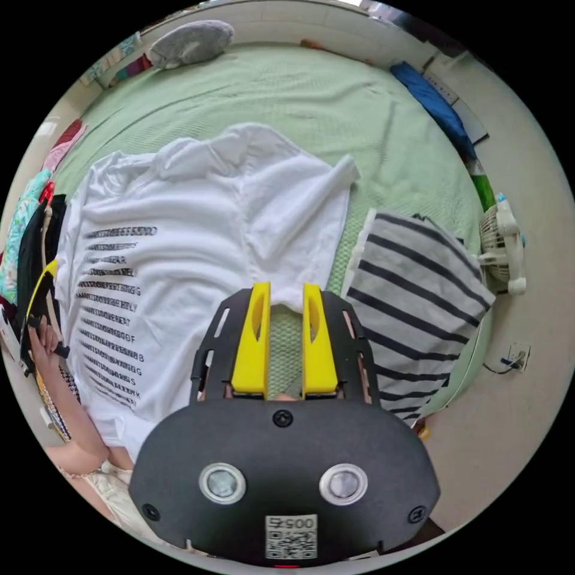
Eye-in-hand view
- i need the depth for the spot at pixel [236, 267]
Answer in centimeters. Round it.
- 18 centimeters
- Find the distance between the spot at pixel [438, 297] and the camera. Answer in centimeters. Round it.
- 15 centimeters
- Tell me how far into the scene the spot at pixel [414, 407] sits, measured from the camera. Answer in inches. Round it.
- 7 inches
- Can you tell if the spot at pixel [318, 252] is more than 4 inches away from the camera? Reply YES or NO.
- YES
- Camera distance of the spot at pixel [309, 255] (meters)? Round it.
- 0.20 meters
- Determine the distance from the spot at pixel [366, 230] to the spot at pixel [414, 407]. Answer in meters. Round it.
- 0.29 meters
